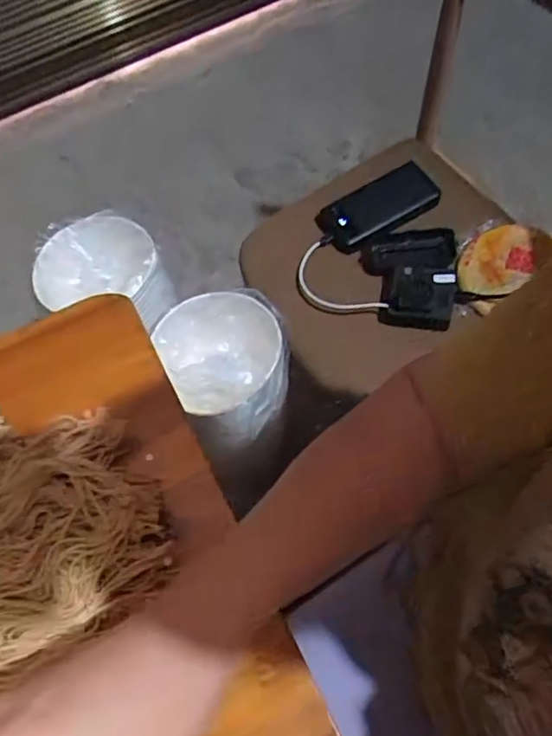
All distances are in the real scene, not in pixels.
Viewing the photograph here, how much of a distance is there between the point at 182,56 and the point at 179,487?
143.2cm

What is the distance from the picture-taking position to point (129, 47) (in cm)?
149.0

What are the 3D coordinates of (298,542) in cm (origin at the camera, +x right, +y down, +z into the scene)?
(1.1, 8.7, 29.5)

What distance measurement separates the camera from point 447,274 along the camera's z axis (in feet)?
2.410

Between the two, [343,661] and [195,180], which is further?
[195,180]

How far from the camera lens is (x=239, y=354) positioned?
735 millimetres

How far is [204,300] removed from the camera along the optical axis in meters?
0.751

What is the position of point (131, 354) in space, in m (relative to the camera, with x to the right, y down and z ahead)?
(-0.103, -0.010, 0.420)

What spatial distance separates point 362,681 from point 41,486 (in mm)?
315

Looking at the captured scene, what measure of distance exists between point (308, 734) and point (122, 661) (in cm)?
16.0

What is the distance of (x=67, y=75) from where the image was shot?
4.803 feet

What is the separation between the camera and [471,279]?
759mm

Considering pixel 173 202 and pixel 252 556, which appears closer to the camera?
pixel 252 556

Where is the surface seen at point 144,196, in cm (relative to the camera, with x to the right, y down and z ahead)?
(-38.2, -49.8, 172.6)

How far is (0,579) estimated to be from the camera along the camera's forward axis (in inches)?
12.41

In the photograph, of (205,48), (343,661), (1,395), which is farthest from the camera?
(205,48)

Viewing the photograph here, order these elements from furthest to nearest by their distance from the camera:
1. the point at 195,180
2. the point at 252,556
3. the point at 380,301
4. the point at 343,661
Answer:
the point at 195,180 > the point at 380,301 > the point at 343,661 > the point at 252,556

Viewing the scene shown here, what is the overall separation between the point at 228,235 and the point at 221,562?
1647 mm

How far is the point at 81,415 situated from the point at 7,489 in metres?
0.079

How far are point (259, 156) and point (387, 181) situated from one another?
0.973 m

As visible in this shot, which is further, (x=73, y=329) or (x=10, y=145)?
(x=10, y=145)

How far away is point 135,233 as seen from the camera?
0.807 m

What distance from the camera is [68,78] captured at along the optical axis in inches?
58.07
